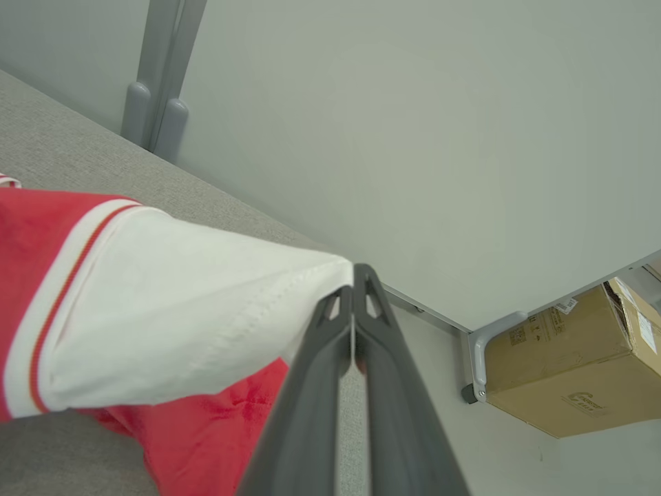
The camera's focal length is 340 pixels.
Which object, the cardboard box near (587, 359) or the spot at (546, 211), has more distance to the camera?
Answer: the cardboard box near (587, 359)
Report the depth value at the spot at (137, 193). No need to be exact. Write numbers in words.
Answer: twenty-eight centimetres
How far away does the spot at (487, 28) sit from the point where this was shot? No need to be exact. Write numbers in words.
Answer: forty-three centimetres
